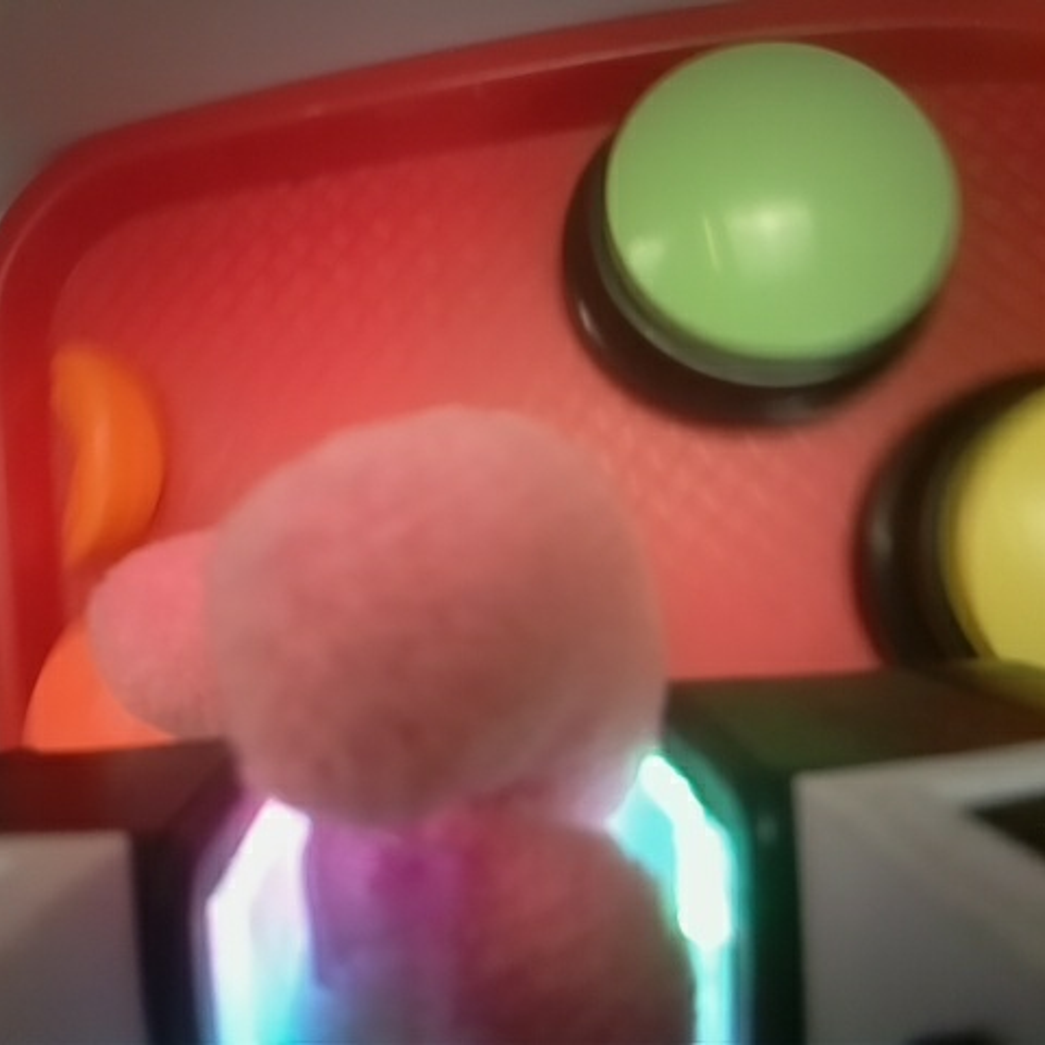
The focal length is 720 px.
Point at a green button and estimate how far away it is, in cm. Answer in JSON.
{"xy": [784, 205], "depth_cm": 13.9}
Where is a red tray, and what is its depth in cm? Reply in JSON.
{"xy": [318, 255], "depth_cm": 19.1}
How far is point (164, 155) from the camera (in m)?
0.185
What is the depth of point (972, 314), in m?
0.166
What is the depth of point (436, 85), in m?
0.173
